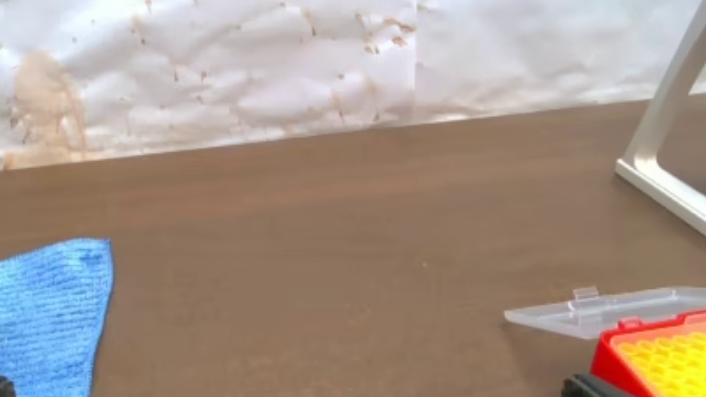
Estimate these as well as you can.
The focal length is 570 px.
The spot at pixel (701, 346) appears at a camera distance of 284 mm.
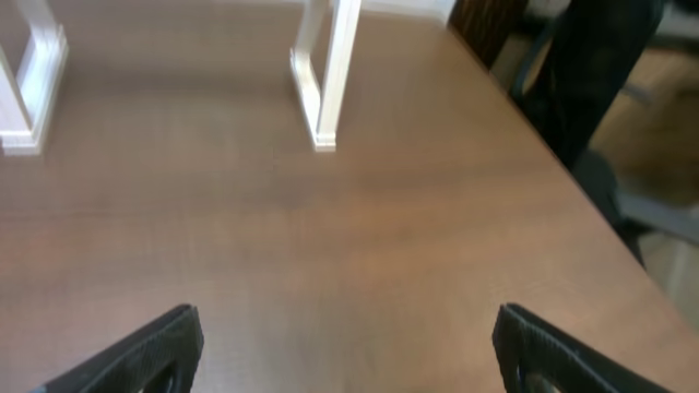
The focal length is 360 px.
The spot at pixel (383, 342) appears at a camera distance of 312 mm.
